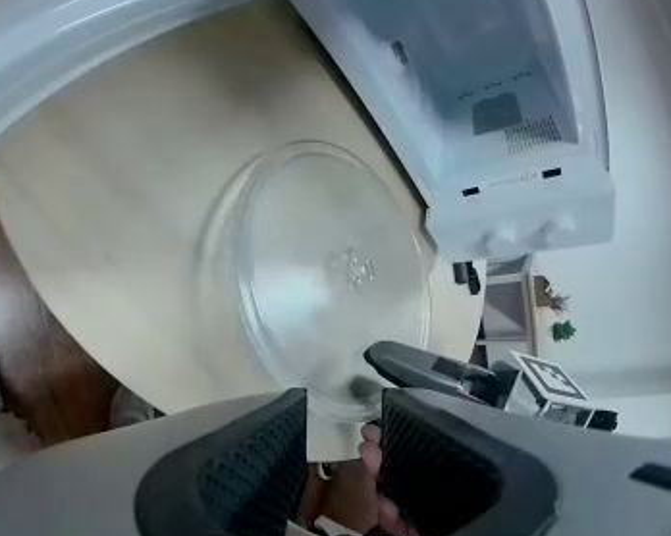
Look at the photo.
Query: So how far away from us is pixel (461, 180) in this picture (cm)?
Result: 34.8 centimeters
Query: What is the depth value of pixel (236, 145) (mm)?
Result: 198 millimeters
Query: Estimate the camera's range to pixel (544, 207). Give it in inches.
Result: 11.7 inches
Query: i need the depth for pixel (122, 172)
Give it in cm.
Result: 13.8 centimeters
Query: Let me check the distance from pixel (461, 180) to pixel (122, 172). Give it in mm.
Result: 358 millimeters
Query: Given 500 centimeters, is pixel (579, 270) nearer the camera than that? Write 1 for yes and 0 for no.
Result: 1
